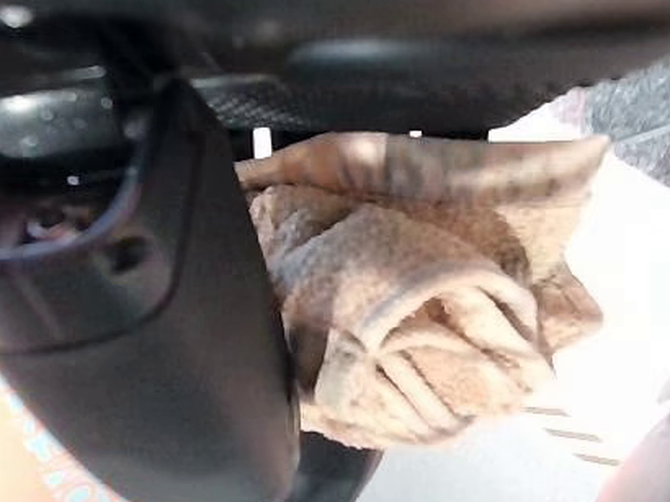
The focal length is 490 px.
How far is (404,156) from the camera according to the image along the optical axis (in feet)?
0.300

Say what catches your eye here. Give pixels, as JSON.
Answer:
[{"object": "cloth", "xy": [428, 301]}]

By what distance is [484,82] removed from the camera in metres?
0.057

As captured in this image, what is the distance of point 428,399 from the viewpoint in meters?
0.093

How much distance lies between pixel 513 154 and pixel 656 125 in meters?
0.582

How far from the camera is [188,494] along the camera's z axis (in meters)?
0.083

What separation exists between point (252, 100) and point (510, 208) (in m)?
0.051

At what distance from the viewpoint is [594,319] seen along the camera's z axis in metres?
0.102

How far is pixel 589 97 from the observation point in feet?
1.968

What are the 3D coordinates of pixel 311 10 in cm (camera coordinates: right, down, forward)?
(-0.2, -2.3, 4.8)

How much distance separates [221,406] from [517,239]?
0.200ft

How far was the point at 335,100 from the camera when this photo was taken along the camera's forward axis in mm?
69

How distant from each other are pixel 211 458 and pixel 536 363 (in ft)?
0.199

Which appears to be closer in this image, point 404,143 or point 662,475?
point 404,143

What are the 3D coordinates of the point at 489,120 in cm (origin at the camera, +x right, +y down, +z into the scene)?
(2.4, -2.0, 7.7)

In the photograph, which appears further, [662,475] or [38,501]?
[38,501]

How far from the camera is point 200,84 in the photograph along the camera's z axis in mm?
60
